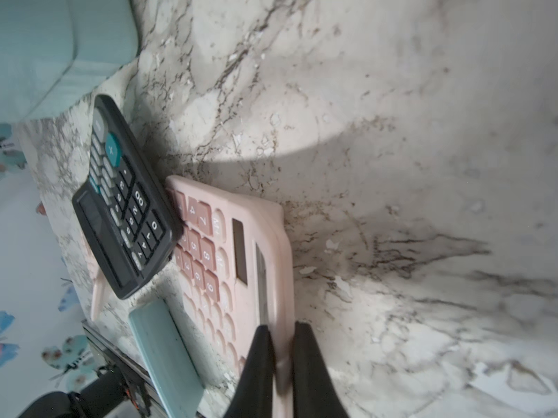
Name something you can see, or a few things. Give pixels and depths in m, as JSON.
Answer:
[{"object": "black calculator", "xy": [122, 216], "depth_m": 0.180}, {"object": "teal calculator", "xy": [166, 355], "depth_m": 0.236}]

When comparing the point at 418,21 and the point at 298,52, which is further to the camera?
the point at 298,52

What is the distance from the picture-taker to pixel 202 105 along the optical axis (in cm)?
13.9

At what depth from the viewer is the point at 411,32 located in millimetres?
75

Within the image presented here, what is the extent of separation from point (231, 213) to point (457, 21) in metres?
0.097

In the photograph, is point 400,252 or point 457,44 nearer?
point 457,44

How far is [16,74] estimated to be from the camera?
0.485 feet

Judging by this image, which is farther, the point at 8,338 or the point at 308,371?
the point at 8,338

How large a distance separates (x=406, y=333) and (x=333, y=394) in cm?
5.8

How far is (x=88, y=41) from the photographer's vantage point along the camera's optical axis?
0.140 m

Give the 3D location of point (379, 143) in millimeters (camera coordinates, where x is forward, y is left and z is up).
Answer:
(89, -38, 23)

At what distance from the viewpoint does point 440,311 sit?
9.3 centimetres

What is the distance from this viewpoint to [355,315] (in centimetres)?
11.7

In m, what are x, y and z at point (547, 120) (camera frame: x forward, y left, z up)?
(0.064, -0.073, 0.023)

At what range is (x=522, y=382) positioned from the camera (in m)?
0.084

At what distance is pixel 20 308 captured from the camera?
0.560m

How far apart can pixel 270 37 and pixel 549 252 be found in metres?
0.122

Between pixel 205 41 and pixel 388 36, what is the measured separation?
0.093 m
